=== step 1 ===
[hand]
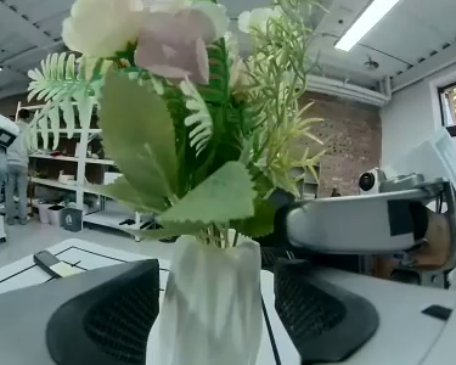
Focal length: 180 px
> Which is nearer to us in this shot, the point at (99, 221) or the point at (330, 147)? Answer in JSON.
{"result": "point at (99, 221)"}
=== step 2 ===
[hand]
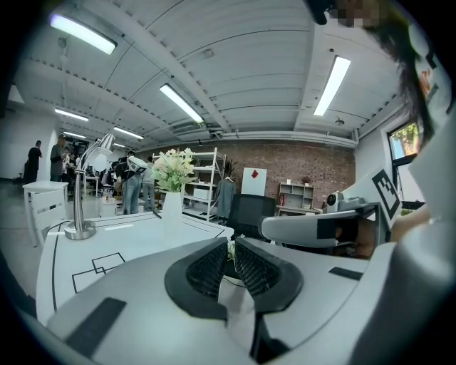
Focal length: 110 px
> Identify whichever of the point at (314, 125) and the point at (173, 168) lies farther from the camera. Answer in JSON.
{"result": "point at (314, 125)"}
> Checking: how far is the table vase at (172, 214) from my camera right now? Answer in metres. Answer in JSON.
{"result_m": 0.3}
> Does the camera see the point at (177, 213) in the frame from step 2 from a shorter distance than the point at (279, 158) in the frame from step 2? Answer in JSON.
{"result": true}
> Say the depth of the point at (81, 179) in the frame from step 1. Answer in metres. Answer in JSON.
{"result_m": 2.1}
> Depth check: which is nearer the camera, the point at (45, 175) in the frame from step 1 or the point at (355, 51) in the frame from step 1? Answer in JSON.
{"result": "point at (355, 51) in the frame from step 1"}
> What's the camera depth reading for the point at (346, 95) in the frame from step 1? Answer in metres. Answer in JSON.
{"result_m": 2.6}
